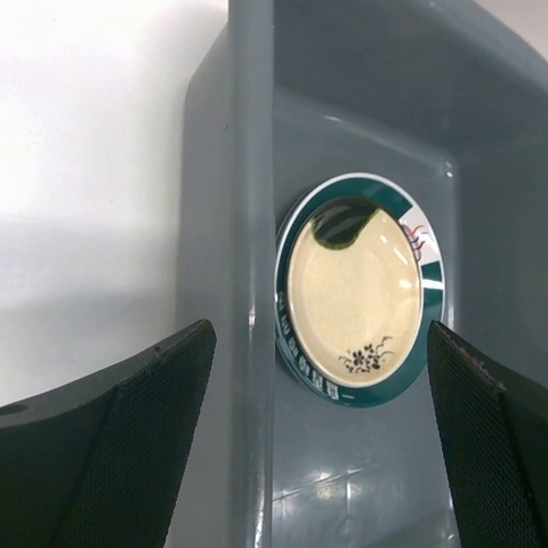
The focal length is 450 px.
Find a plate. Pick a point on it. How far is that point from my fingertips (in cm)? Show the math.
Where the fingertips would meet: at (317, 328), depth ≈ 14.9 cm
Plate: at (360, 276), depth ≈ 37.7 cm
Ahead = object depth - fingertip depth = 37.7 - 14.9 = 22.8 cm
Right of the fingertips ≈ 2.7 cm
Down from the fingertips ≈ -1.8 cm
Distance = sqrt(ahead^2 + right^2 + down^2) = sqrt(22.8^2 + 2.7^2 + (-1.8)^2) = 23.0 cm
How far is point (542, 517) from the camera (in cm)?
6.9
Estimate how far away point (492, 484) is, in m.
0.086
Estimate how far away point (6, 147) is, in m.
0.249
